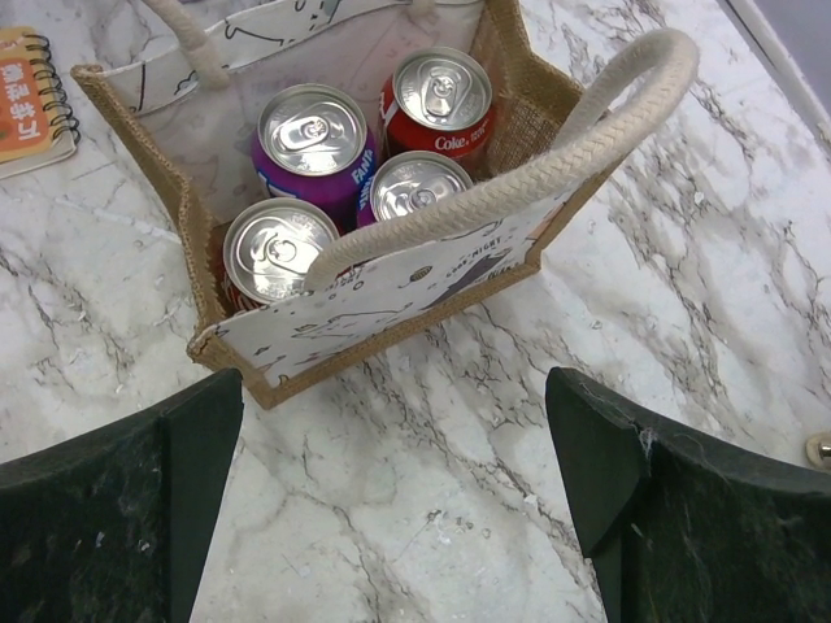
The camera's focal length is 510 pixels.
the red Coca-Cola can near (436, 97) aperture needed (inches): 2.4
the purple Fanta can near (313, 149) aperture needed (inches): 2.4
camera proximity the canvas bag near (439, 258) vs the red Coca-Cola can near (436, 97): canvas bag
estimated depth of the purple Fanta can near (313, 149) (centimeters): 25.3
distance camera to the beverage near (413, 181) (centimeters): 25.8
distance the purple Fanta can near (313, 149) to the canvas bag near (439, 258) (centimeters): 8.9
